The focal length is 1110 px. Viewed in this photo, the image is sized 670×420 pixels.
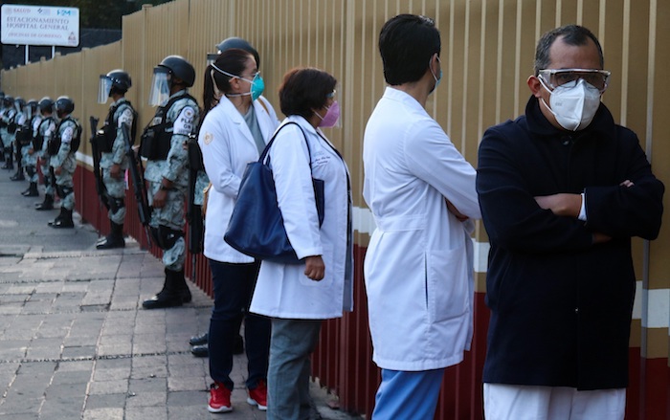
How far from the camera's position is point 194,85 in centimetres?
1019

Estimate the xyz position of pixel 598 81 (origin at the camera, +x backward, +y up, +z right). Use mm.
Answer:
(-3115, 359, 738)

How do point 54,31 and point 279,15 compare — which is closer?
point 279,15

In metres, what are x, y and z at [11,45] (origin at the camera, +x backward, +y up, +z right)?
(-59.66, 8.82, -17.36)

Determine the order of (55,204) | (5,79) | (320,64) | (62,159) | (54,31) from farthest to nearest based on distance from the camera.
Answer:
(54,31), (5,79), (55,204), (62,159), (320,64)

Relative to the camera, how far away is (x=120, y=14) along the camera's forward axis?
58.6 m

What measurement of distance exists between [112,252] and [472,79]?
9.55 metres

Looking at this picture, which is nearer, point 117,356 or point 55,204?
point 117,356

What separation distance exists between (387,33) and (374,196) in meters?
0.56

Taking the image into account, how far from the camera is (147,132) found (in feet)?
29.0

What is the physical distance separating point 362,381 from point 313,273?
131 centimetres

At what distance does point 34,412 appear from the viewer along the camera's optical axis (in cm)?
600

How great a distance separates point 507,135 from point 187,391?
3738mm

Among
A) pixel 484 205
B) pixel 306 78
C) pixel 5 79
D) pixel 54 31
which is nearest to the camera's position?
pixel 484 205

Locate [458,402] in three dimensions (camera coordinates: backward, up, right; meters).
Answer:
(-4.58, -0.79, 0.51)

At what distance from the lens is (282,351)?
16.0 ft

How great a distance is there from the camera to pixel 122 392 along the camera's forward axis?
640cm

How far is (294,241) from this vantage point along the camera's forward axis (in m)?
4.62

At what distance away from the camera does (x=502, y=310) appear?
316 centimetres

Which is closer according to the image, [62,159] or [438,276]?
[438,276]

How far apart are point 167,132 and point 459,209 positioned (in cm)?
534

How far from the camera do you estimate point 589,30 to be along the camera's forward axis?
134 inches

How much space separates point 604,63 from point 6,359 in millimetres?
5115
